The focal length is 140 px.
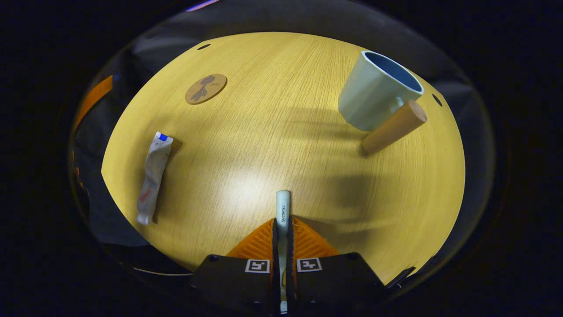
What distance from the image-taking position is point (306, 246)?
0.084 metres

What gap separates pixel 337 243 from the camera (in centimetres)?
12.9

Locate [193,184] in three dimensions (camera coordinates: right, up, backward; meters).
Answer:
(-0.111, -0.032, -0.150)

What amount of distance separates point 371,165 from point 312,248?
0.132 meters

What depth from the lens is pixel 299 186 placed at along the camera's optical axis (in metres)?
0.149

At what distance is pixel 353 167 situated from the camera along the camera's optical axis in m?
0.152

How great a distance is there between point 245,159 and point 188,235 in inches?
5.63

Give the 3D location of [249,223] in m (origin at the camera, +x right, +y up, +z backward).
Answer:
(-0.036, -0.077, -0.139)

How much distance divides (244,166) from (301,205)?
0.080 m

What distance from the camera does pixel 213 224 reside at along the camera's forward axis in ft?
0.452

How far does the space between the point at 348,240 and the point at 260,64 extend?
351mm

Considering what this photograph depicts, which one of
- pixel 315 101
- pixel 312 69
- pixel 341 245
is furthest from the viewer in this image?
pixel 312 69

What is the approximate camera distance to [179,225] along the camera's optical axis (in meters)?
0.135

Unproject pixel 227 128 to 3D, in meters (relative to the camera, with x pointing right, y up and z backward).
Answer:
(-0.071, 0.049, -0.170)

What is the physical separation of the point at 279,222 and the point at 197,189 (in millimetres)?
108

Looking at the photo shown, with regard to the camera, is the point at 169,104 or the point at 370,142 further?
the point at 169,104

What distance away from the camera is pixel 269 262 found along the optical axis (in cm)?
6.1

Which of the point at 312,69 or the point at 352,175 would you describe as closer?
the point at 352,175

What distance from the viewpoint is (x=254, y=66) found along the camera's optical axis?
0.208 meters

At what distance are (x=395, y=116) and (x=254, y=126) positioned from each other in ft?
0.504

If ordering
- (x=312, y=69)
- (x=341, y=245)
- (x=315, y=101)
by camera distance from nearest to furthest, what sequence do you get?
(x=341, y=245), (x=315, y=101), (x=312, y=69)

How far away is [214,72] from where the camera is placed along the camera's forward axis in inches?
8.18
